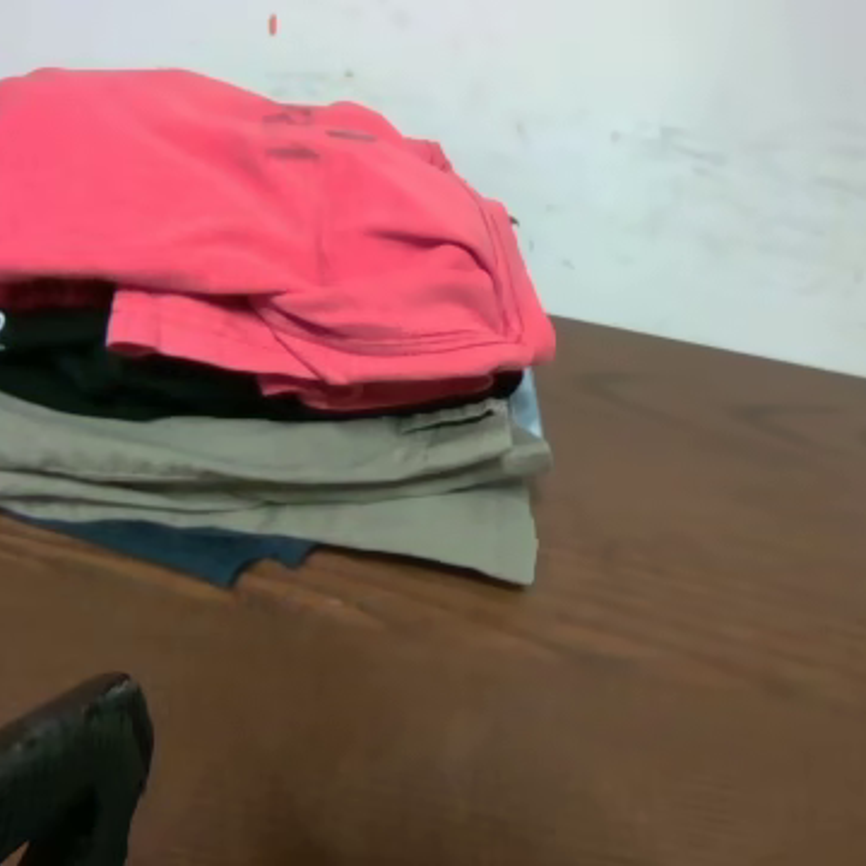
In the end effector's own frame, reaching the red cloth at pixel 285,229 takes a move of 9cm left, 1cm up and 23cm forward.
